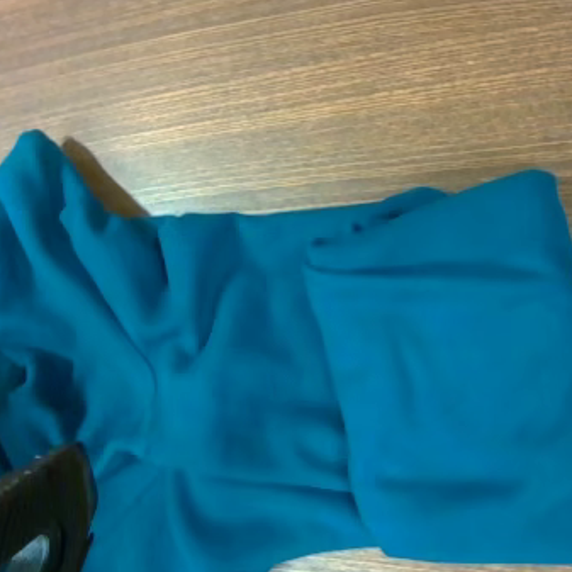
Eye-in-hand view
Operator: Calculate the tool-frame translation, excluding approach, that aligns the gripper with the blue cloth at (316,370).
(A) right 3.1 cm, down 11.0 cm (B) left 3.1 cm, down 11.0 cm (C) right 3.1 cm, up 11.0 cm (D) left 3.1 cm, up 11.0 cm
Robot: (B)
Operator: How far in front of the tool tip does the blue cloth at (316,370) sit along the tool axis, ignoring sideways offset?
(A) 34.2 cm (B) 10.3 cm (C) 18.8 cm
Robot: (C)
